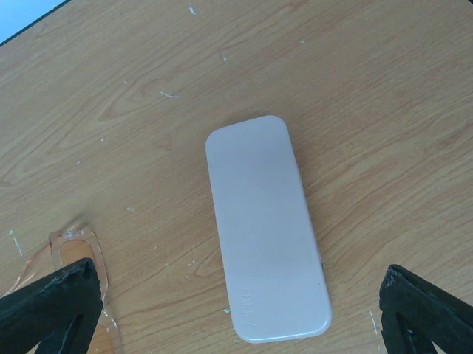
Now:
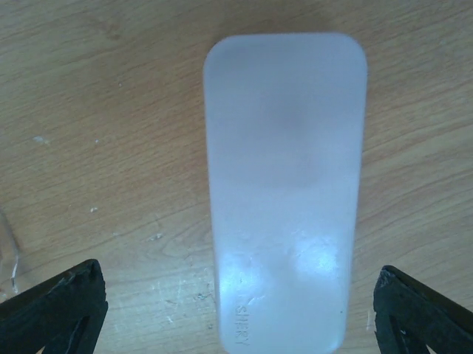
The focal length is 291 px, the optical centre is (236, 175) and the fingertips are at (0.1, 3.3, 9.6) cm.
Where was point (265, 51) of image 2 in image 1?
[233, 133]
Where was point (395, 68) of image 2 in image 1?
[319, 130]
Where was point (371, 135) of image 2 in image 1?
[318, 168]
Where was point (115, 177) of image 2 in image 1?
[167, 224]
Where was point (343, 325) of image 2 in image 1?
[327, 300]
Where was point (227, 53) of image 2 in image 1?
[215, 140]
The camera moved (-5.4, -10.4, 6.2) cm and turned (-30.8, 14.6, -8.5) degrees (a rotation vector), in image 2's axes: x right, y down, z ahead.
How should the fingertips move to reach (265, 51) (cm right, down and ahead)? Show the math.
Same point in image 1: (233, 133)
Lens distortion: small
Corrected for the turn = (233, 133) rotated by (30.8, -14.6, 8.5) degrees = (166, -74)
Disparity in y = -74 - 51 = -125 px
Pixels from centre = -74 - 175 = -249 px
Depth = (focal length × move down - pixels from centre × move ahead) / disparity = (291 × (-10.4) - (-249) × 6.2) / (-125) = (-3026.4 - (-1543.8)) / (-125) = -1482.6 / (-125) = 11.9 cm
Right of the camera = (x - centre x) × depth / focal length = (265 - 236) × 11.9 / 291 = 1.2 cm
Down from the camera = (y - centre y) × depth / focal length = (51 - 175) × 11.9 / 291 = -5.1 cm
Offset = (right, down, depth) - fingertips = (1.2, -5.1, 11.9) - (0.1, 3.3, 9.6) = (1.1, -8.4, 2.3) cm
Would the fingertips close on that exact spot? no
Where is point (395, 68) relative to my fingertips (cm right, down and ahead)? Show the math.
Same point in image 1: (319, 130)
Lens distortion: small
Corrected for the turn = (319, 130) rotated by (30.8, -14.6, 8.5) degrees = (273, -46)
Disparity in x = 273 - 395 = -122 px
Pixels from centre = 273 - 236 = 37 px
Depth = (focal length × move right - pixels from centre × move ahead) / disparity = (291 × (-5.4) - 37 × 6.2) / (-122) = (-1571.4 - 229.4) / (-122) = -1800.8 / (-122) = 14.8 cm
Right of the camera = (x - centre x) × depth / focal length = (395 - 236) × 14.8 / 291 = 8.1 cm
Down from the camera = (y - centre y) × depth / focal length = (68 - 175) × 14.8 / 291 = -5.4 cm
Offset = (right, down, depth) - fingertips = (8.1, -5.4, 14.8) - (0.1, 3.3, 9.6) = (8.0, -8.7, 5.2) cm
Would the fingertips close on that exact spot? no
